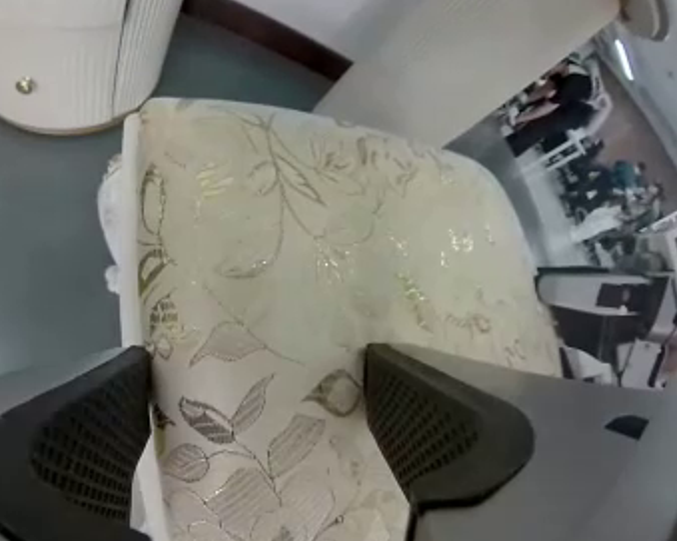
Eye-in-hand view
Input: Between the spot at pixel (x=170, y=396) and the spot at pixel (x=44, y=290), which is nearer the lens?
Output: It looks like the spot at pixel (x=170, y=396) is nearer.
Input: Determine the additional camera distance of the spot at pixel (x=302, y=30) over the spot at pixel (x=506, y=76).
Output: The gap is 24.6 centimetres.
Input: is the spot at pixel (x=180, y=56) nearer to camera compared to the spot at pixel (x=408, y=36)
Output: no
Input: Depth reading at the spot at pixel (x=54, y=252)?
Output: Depth: 32.9 centimetres.
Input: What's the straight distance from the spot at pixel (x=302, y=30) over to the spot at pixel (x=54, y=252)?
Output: Looks like 92.2 centimetres.
